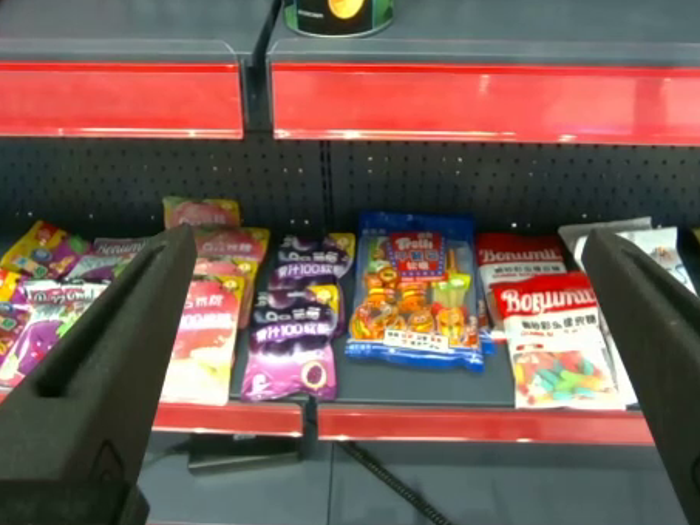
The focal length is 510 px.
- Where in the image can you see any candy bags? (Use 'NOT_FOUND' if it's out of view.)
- (x=419, y=289)
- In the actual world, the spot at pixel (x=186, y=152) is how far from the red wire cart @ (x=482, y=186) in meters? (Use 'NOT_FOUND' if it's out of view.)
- NOT_FOUND
